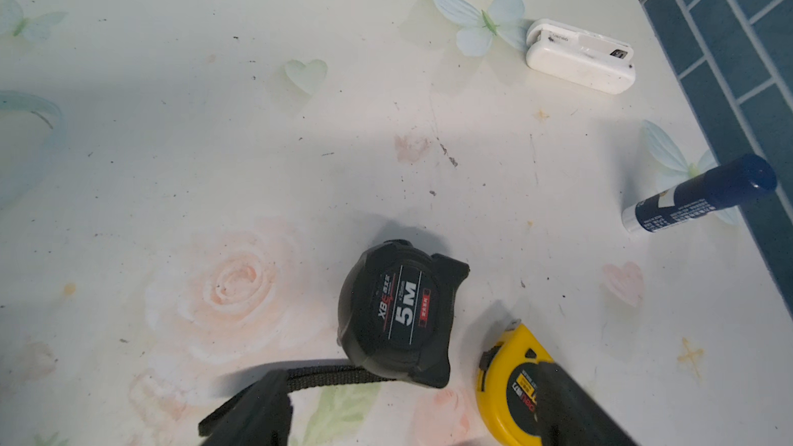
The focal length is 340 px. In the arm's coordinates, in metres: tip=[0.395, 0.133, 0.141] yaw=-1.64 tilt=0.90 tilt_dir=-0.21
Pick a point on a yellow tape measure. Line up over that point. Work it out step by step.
Yellow tape measure: at (506, 390)
Spot straight below the gripper: (375, 367)
Gap right in the image ≈ 0.078 m
Gap up in the image ≈ -0.011 m
Image right, in the arm's axes = (cos(yaw), sin(yaw)) = (cos(-1.64), sin(-1.64)) = (-0.069, -0.998)
Image up, in the arm's axes = (-sin(yaw), cos(yaw)) = (0.998, -0.069)
Move = gap right × image right + gap up × image up = 0.078 × (-0.069, -0.998) + (-0.011) × (0.998, -0.069) = (-0.016, -0.077) m
New position = tip + move = (0.395, 0.133) + (-0.016, -0.077) = (0.379, 0.056) m
Distance to move = √((-0.016)² + (-0.077)²) = 0.079 m
Lined up before the move (within 0.02 m)? 0.079 ≥ 0.02, so no
